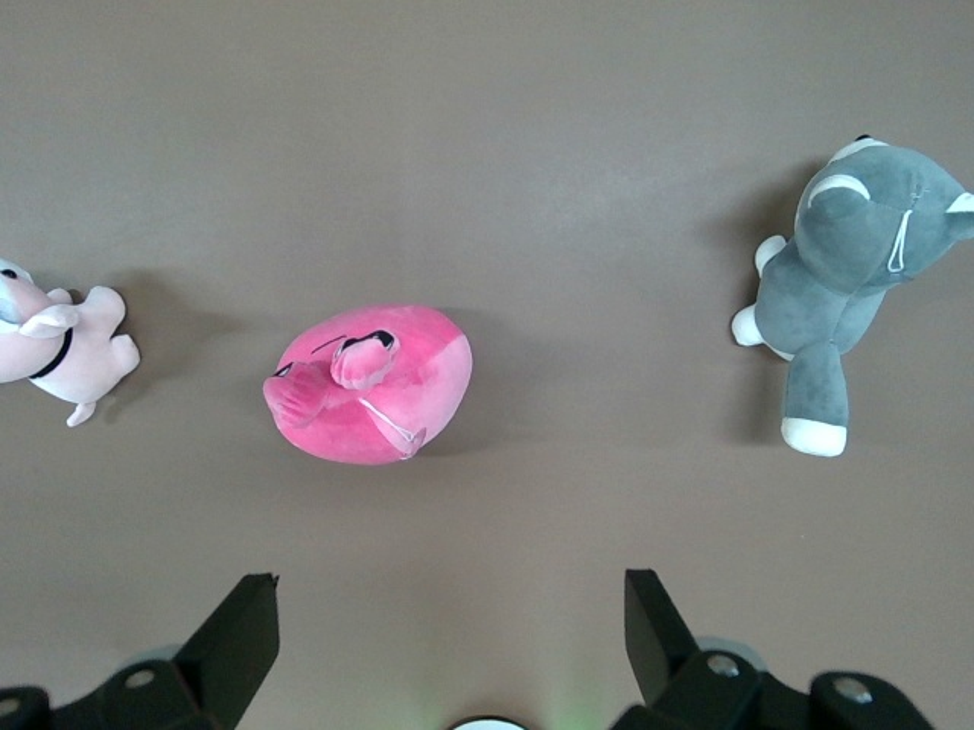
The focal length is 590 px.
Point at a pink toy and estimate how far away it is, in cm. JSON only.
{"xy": [373, 382], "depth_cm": 45.3}
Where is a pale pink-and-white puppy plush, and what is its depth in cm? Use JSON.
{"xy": [60, 347], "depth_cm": 54.1}
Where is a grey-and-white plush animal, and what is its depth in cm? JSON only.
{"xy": [845, 276], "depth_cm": 47.7}
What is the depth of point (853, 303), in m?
0.503
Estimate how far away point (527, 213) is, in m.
0.600
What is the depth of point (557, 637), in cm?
67.4
